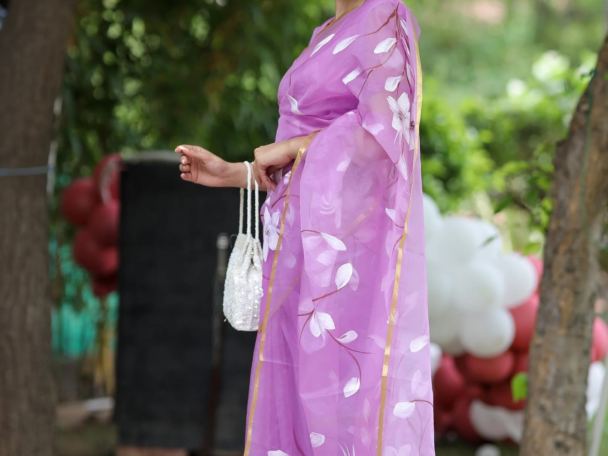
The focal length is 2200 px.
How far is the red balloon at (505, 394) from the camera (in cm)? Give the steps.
Opposite edges: (484, 396), (525, 396)
Physical span ≈ 18.4 cm
Span in pixels = 525 - 484 = 41 px
Distance from the camera = focal length · physical span / span in pixels = 2200 · 18.4 / 41 = 987.3 cm
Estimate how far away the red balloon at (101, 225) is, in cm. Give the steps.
Opposite edges: (111, 198), (108, 246)
Physical span ≈ 23.2 cm
Span in pixels = √((111 - 108)² + (246 - 198)²) = 48 px
Distance from the camera = focal length · physical span / span in pixels = 2200 · 23.2 / 48 = 1063.3 cm
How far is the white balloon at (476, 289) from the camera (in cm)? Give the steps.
Opposite edges: (479, 260), (479, 311)
Physical span ≈ 21.4 cm
Span in pixels = 311 - 260 = 51 px
Distance from the camera = focal length · physical span / span in pixels = 2200 · 21.4 / 51 = 923.1 cm
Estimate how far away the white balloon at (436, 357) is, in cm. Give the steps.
Opposite edges: (431, 342), (432, 377)
Physical span ≈ 15.5 cm
Span in pixels = √((432 - 431)² + (377 - 342)²) = 35 px
Distance from the camera = focal length · physical span / span in pixels = 2200 · 15.5 / 35 = 974.3 cm
